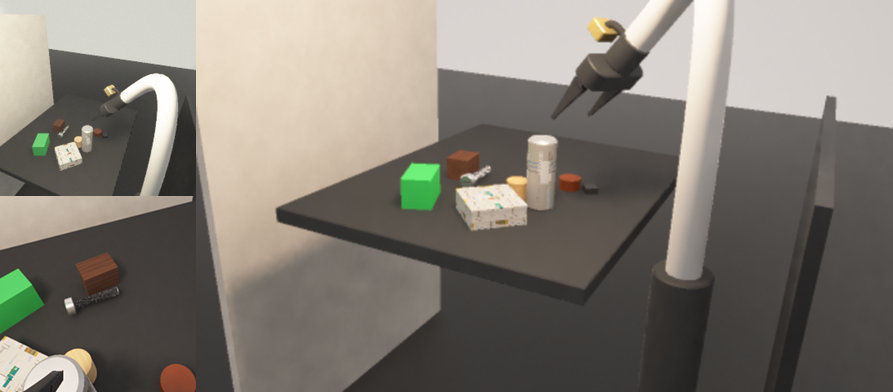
Query: What depth would a depth sensor at the camera report for the cap seen at (177, 384)?
[A] 26.7 cm [B] 49.4 cm [C] 14.5 cm
Result: A
Query: Tell me the depth offset from the bolt seen at (74, 305) to point (143, 209).
[A] 16.0 cm [B] 34.9 cm
Result: B
Query: Can you tell me whether point (15, 289) or point (51, 250) is closer to the camera?
[A] point (51, 250) [B] point (15, 289)
Result: B
Query: Could you estimate how far point (25, 280) is from the camera?
[A] 13.2 cm [B] 22.4 cm [C] 38.0 cm
Result: C
